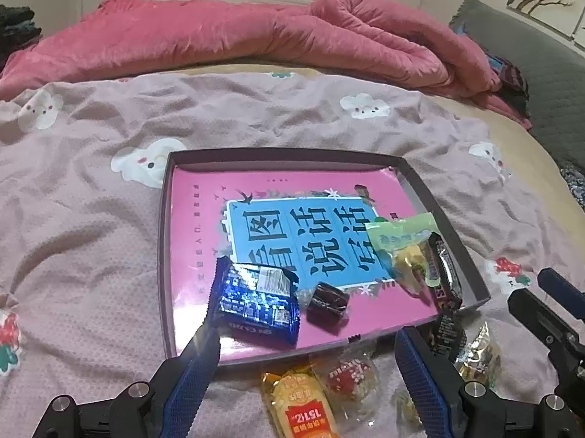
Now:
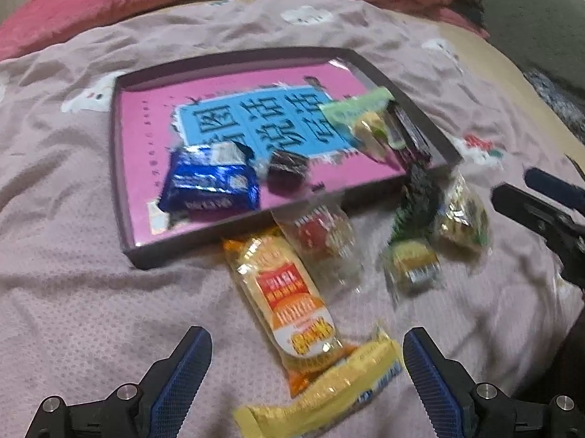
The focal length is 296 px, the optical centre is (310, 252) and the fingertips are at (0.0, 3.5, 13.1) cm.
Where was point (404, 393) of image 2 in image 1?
out of view
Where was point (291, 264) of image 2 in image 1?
[318, 402]
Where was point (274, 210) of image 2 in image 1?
[311, 355]
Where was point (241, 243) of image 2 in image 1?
[277, 377]
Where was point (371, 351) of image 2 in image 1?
out of view
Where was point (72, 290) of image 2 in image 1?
[112, 380]
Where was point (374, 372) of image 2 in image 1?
out of view
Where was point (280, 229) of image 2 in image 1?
[314, 372]
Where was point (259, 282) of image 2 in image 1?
[288, 415]
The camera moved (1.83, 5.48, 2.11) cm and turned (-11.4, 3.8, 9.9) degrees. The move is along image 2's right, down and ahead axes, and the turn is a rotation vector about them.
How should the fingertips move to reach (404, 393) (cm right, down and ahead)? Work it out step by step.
In image 1: out of view, so can't triangulate
Depth ~ 16.7 cm
Right of the camera ~ 6.0 cm
Down from the camera ~ 9.0 cm
From the fingertips = (right, down, depth) - fingertips = (6.0, 9.0, 16.7) - (0.0, 3.5, 13.1) = (6.0, 5.5, 3.6) cm
Between the fingers? no
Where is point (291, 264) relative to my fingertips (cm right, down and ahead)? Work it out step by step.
In image 1: (318, 402)
Lens distortion: too large to triangulate
Depth ~ 17.5 cm
Right of the camera = (x - centre x) * depth / focal length = (291 - 310) * 17.5 / 296 = -1.1 cm
Down from the camera = (y - centre y) * depth / focal length = (264 - 252) * 17.5 / 296 = 0.7 cm
From the fingertips = (right, down, depth) - fingertips = (-1.1, 0.7, 17.5) - (0.0, 3.5, 13.1) = (-1.1, -2.8, 4.4) cm
Between the fingers? no
